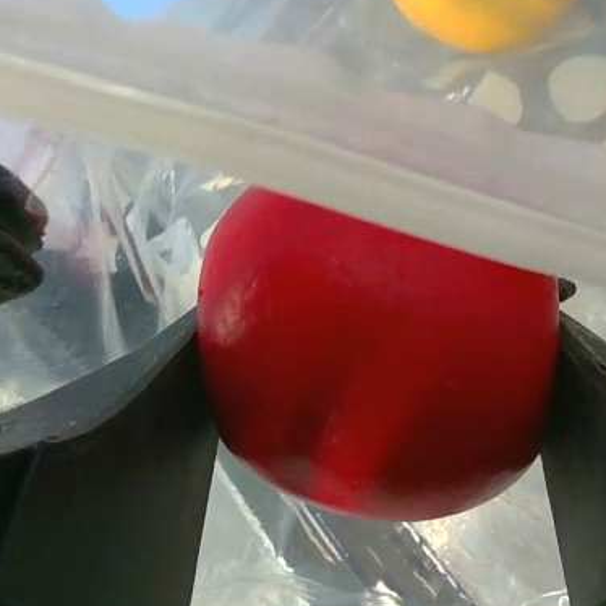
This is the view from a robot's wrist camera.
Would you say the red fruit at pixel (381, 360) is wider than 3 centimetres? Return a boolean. True
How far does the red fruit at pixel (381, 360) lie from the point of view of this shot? ~3.9 inches
